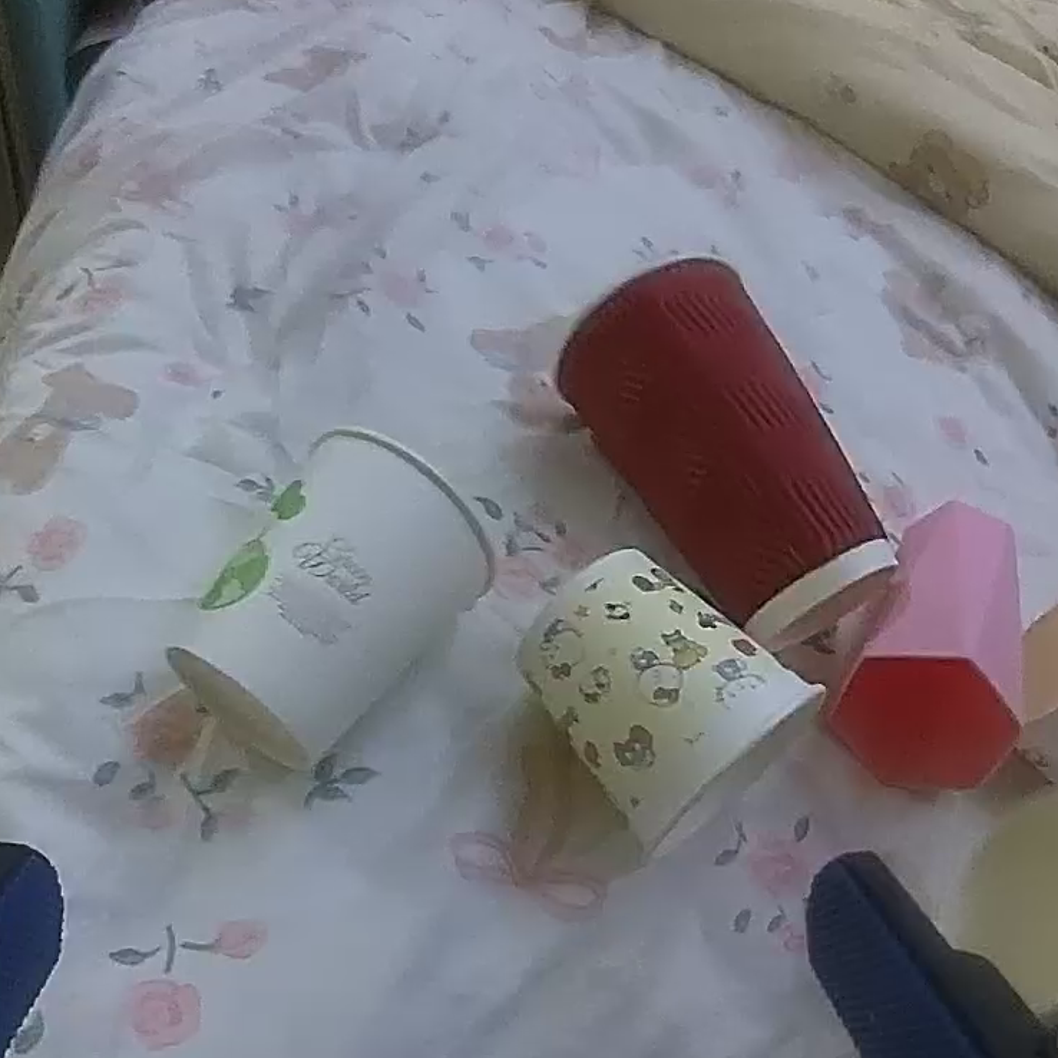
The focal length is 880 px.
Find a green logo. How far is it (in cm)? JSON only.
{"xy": [238, 578], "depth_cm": 23.2}
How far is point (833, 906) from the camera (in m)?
0.101
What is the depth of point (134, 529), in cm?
28.0
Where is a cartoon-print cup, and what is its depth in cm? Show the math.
Pixel: (664, 685)
Opposite edges: (579, 760), (723, 617)
Size in the image = √((723 − 579)² + (760 − 617)²) = 203 px
True size ≈ 5.6 cm
Distance from the camera = focal length × true size ÷ size in the image = 880 × 5.6 ÷ 203 = 24.3 cm
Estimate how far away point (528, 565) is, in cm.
30.8
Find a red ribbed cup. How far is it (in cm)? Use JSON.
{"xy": [721, 427], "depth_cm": 27.5}
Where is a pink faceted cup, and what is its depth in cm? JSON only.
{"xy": [936, 657], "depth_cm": 23.5}
